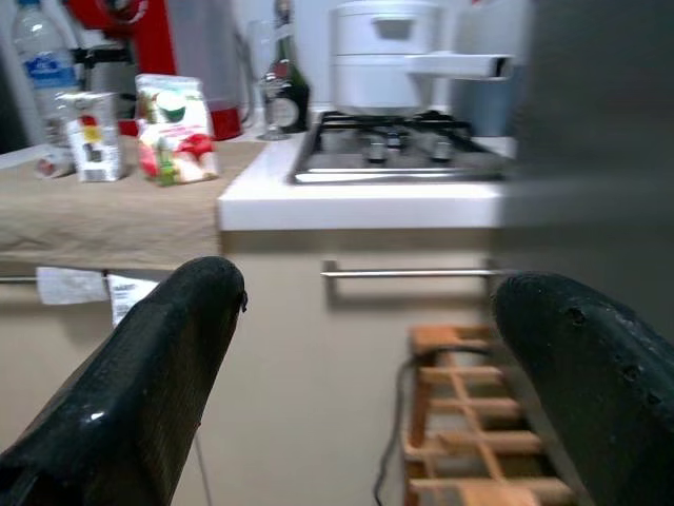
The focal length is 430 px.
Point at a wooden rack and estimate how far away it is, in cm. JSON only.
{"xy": [488, 461], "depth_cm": 34.1}
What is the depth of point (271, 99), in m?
0.780
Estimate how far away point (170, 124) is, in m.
0.466
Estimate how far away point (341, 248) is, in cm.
46.5
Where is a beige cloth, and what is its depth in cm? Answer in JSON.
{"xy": [127, 224], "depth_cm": 43.2}
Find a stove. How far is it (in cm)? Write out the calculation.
Location: (429, 148)
Opposite edges: (302, 148), (482, 146)
Apparent size = sqrt((482 - 302)^2 + (148 - 146)^2) = 180 px
True size ≈ 24.7 cm
Distance = focal length * true size / apparent size = 430 * 24.7 / 180 = 59.0 cm
